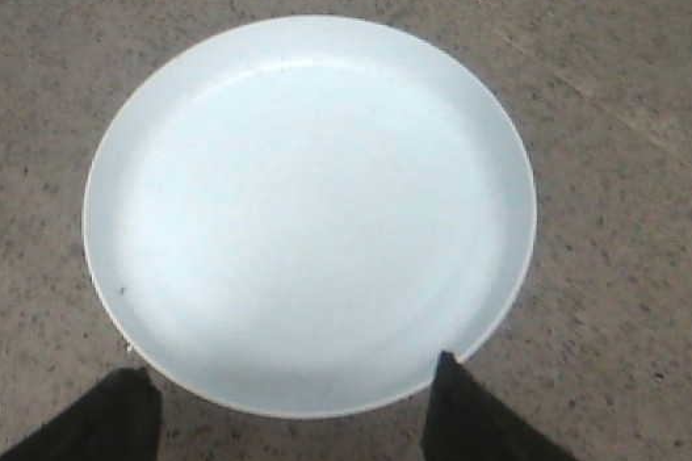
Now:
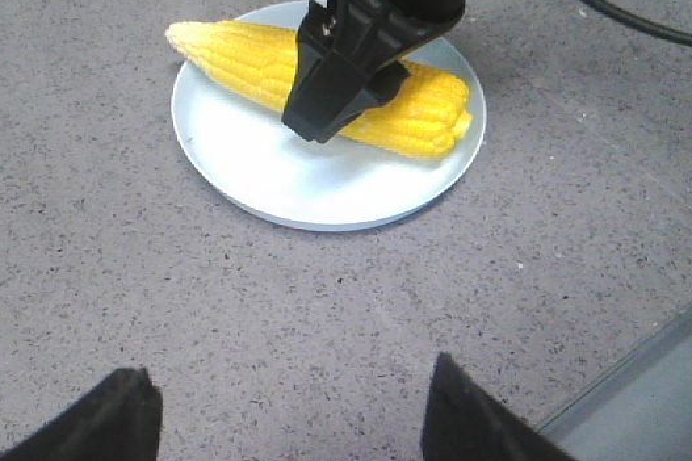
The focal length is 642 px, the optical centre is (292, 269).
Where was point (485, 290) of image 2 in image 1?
hidden
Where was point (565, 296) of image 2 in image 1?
[680, 446]
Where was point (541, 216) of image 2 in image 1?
[628, 316]
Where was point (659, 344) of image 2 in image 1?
out of view
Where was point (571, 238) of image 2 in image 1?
[675, 346]
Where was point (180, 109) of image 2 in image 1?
[103, 249]
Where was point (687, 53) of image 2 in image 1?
out of view
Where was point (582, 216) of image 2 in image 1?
[683, 306]
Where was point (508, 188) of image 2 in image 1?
[576, 277]
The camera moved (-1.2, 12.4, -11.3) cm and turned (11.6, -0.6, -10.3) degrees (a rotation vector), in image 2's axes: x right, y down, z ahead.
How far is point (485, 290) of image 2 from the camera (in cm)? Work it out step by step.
Match in image 1: hidden, so can't triangulate
Depth by eye ≈ 33.3 cm
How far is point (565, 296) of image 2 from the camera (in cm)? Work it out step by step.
Match in image 1: (680, 446)
Lens distortion: small
Without the rotation = (680, 446) rotated by (-11.6, 0.6, 10.3) degrees = (672, 675)
Disparity in y = 675 - 296 = 379 px
Pixels from centre = 675 - 269 = 406 px
Depth = (focal length · move down - pixels from centre · move ahead) / disparity = (642 · 12.4 - 406 · (-11.3)) / 379 = (7960.8 - (-4587.8)) / 379 = 12548.6 / 379 = 33.1 cm
